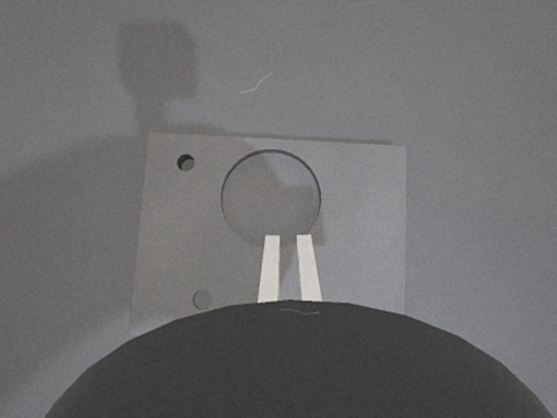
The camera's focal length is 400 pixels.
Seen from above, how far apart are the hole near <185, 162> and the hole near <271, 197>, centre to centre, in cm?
4.4 centimeters
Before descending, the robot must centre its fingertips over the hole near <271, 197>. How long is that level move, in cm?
2.5 centimeters
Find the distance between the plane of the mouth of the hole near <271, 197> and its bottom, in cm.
0.6 centimeters
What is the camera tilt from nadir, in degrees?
8 deg
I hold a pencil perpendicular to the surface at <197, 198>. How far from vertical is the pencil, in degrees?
0 deg
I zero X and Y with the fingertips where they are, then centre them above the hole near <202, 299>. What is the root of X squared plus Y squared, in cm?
4.4 centimeters
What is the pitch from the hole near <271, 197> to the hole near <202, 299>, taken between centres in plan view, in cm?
5.6 centimeters
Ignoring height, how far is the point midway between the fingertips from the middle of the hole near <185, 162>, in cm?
6.3 centimeters
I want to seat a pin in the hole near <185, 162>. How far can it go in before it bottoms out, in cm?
1.0 centimeters
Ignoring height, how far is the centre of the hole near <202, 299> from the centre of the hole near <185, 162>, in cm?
6.5 centimeters
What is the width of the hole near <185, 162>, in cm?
0.8 centimeters
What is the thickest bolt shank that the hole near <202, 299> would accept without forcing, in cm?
0.9 centimeters
